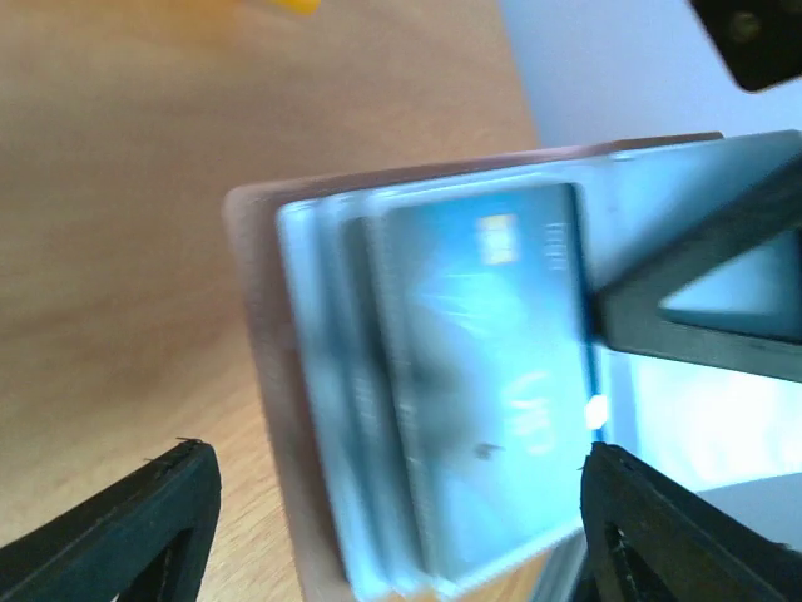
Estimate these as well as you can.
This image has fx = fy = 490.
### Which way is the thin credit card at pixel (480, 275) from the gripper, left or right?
Looks like right.

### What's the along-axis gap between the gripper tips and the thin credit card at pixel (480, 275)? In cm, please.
About 3.1 centimetres.

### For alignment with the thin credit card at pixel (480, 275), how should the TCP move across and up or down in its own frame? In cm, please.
You'd move 1.8 centimetres to the right and 2.8 centimetres up.

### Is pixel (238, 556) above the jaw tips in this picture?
No.

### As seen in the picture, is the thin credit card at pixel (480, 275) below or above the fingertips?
In the picture, the thin credit card at pixel (480, 275) is above the fingertips.

